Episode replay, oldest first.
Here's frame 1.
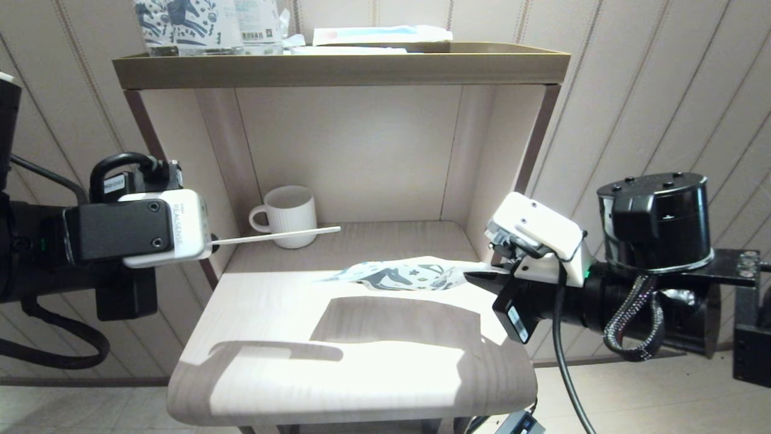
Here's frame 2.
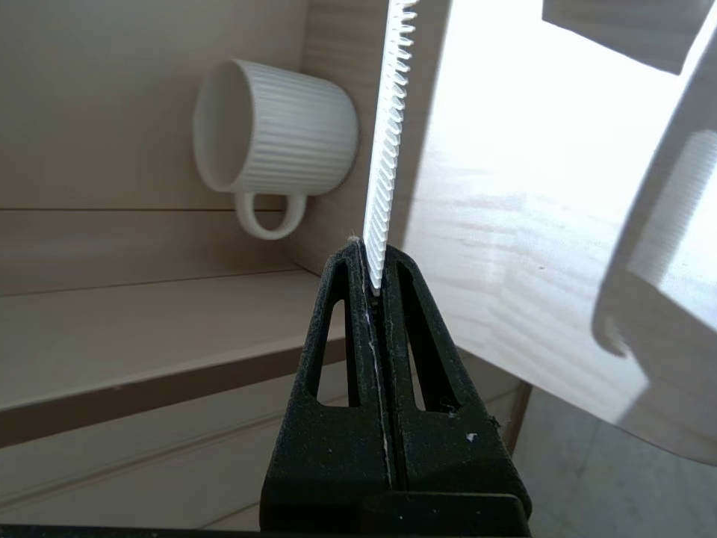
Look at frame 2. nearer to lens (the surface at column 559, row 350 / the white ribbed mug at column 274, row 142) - The surface at column 559, row 350
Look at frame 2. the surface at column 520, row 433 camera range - 126 cm
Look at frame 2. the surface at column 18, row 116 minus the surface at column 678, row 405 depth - 6 cm
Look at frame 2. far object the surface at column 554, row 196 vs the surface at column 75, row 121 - The surface at column 75, row 121
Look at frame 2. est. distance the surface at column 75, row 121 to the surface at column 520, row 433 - 123 cm
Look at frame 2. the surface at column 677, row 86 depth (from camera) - 23 cm
